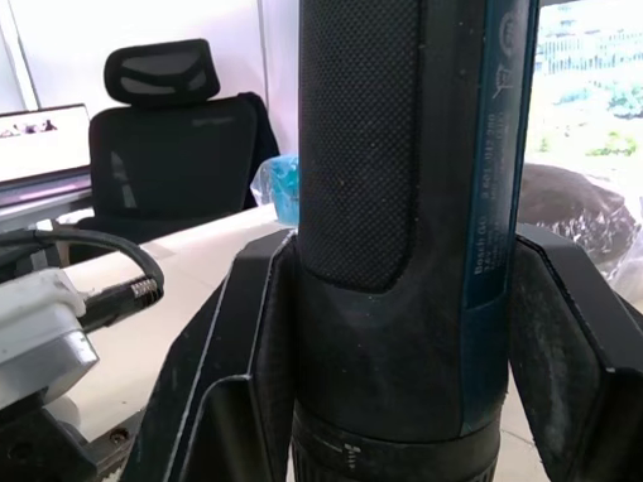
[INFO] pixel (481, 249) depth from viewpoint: 7.0 centimeters
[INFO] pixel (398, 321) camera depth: 7.3 centimeters
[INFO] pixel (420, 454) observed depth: 7.9 centimeters
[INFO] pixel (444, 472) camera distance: 8.1 centimeters
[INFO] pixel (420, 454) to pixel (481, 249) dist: 3.5 centimeters
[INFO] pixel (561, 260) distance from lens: 7.2 centimeters
